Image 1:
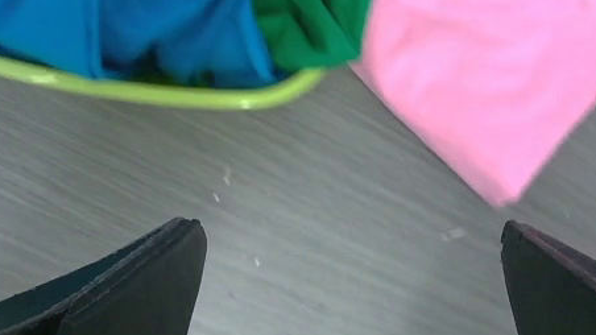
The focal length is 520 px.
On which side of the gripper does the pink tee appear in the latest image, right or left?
Right.
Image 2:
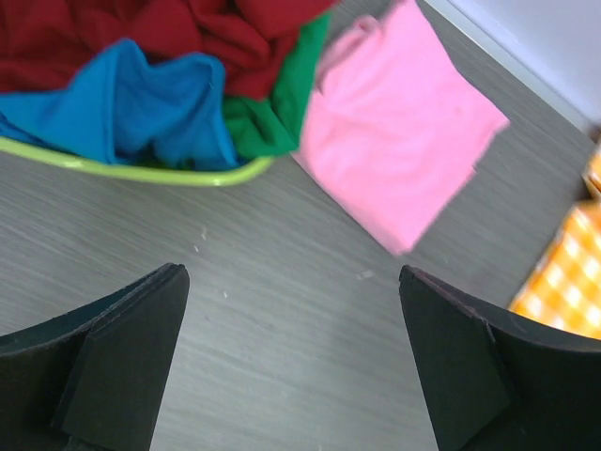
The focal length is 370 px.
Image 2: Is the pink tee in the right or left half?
Right.
